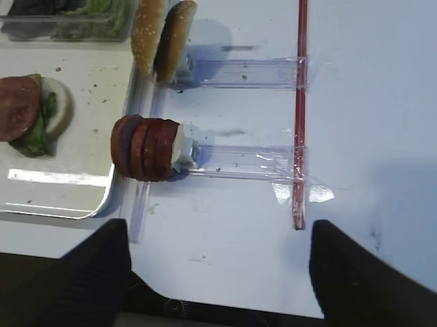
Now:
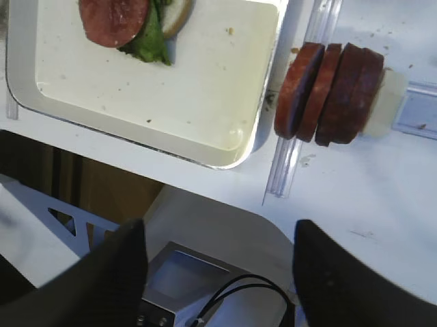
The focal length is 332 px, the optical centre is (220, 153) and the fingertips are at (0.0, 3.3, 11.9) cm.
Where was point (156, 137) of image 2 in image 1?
[32, 210]
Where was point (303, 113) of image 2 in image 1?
[130, 150]
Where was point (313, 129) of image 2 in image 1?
[139, 161]
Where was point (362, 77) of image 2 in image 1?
[163, 128]
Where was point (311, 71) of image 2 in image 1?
[133, 127]
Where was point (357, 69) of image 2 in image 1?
[160, 125]
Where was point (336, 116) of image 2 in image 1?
[151, 151]
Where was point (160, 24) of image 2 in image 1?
[45, 128]
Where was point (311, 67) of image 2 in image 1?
[133, 126]
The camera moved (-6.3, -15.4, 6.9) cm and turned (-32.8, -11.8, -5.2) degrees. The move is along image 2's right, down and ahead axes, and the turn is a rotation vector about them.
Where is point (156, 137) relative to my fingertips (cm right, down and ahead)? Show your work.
Match in image 1: (32, 210)
Lens distortion: small
Corrected for the turn = (32, 210) rotated by (32.8, 11.8, 5.2) degrees = (109, 0)
Parallax in y = 0 - 137 = -137 px
Pixels from centre = 0 - 153 = -153 px
Depth = (focal length * move down - pixels from centre * move ahead) / parallax = (332 * (-15.4) - (-153) * 6.9) / (-137) = (-5112.8 - (-1055.7)) / (-137) = -4057.1 / (-137) = 29.6 cm
Right of the camera = (x - centre x) * depth / focal length = (156 - 220) * 29.6 / 332 = -5.7 cm
Down from the camera = (y - centre y) * depth / focal length = (137 - 153) * 29.6 / 332 = -1.4 cm
Offset = (right, down, depth) - fingertips = (-5.7, -1.4, 29.6) - (0.0, 3.3, 11.9) = (-5.7, -4.7, 17.7) cm
Between the fingers? no
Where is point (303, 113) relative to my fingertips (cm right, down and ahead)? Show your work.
Match in image 1: (130, 150)
Lens distortion: small
Corrected for the turn = (130, 150) rotated by (32.8, 11.8, 5.2) degrees = (202, -68)
Parallax in y = -68 - 113 = -181 px
Pixels from centre = -68 - 153 = -221 px
Depth = (focal length * move down - pixels from centre * move ahead) / parallax = (332 * (-15.4) - (-221) * 6.9) / (-181) = (-5112.8 - (-1524.9)) / (-181) = -3587.9 / (-181) = 19.8 cm
Right of the camera = (x - centre x) * depth / focal length = (303 - 220) * 19.8 / 332 = 5.0 cm
Down from the camera = (y - centre y) * depth / focal length = (113 - 153) * 19.8 / 332 = -2.4 cm
Offset = (right, down, depth) - fingertips = (5.0, -2.4, 19.8) - (0.0, 3.3, 11.9) = (5.0, -5.7, 7.9) cm
Between the fingers? no
